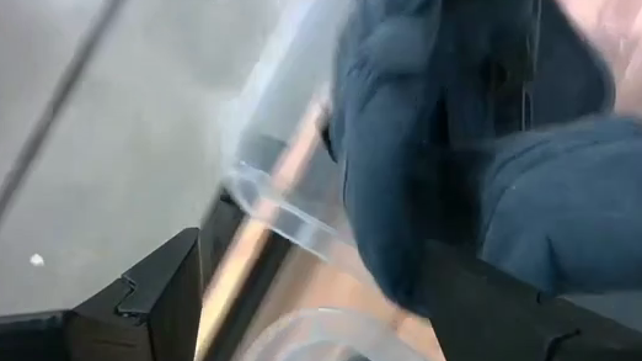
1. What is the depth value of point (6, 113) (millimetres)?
1524 mm
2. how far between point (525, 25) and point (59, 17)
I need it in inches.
74 in
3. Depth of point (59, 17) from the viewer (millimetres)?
1545 mm
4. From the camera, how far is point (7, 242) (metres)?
1.41 m
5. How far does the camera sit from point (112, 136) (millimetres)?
1380 mm
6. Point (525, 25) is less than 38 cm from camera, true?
Yes
